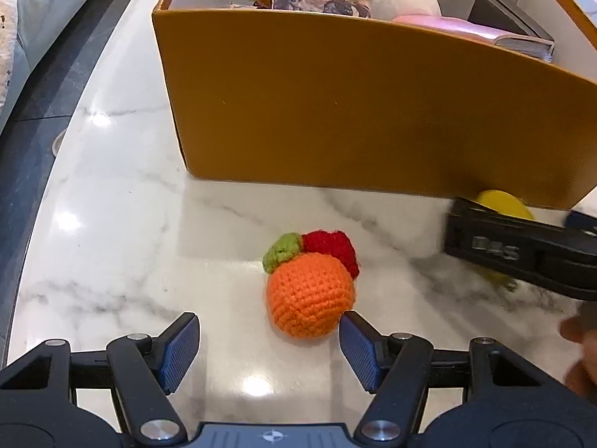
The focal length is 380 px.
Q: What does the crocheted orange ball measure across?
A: About 4.0 centimetres
